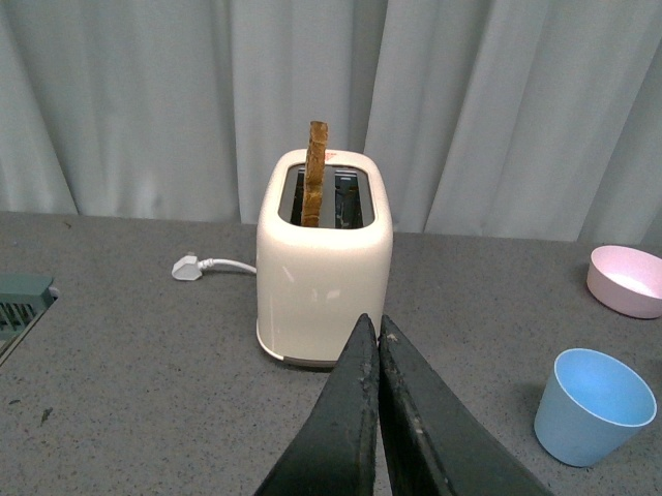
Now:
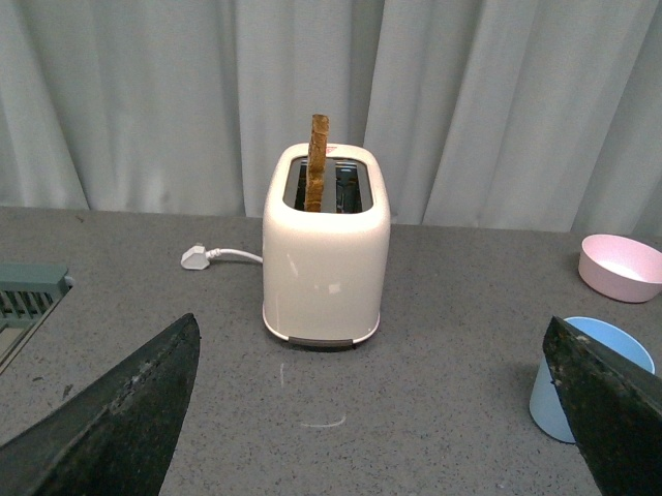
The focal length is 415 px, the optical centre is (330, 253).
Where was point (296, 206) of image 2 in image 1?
[292, 218]
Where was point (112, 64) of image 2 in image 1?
[100, 63]
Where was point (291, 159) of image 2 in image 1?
[287, 167]
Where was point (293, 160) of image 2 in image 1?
[290, 168]
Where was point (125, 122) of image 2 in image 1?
[115, 124]
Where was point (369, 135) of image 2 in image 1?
[370, 140]
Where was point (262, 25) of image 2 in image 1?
[258, 24]
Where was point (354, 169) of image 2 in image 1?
[354, 178]
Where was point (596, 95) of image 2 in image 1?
[608, 101]
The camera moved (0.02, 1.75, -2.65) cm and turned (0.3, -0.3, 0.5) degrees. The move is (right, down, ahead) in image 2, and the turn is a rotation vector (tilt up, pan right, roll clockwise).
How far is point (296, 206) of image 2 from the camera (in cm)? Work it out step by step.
Match in image 1: (292, 218)
Lens distortion: small
Without the rotation = (292, 218) rotated by (-0.3, 0.3, -0.5) degrees = (294, 221)
Shift in y = 221 - 206 = 15 px
Pixels from centre = 221 - 253 = -32 px
Depth = (focal length * move down - pixels from centre * move ahead) / shift = (415 * 1.75 - (-32) * (-2.65)) / 15 = (726.25 - 84.8) / 15 = 641.45 / 15 = 42.8 cm
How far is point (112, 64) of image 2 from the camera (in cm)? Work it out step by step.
Match in image 1: (100, 63)
Lens distortion: small
Without the rotation = (100, 63) rotated by (-0.3, 0.3, -0.5) degrees = (102, 68)
Shift in x = 102 - 112 = -10 px
Pixels from centre = 102 - 330 = -228 px
Depth = (focal length * move right - pixels from centre * move ahead) / shift = (415 * 0.02 - (-228) * (-2.65)) / (-10) = (8.3 - 604.2) / (-10) = -595.9 / (-10) = 59.6 cm
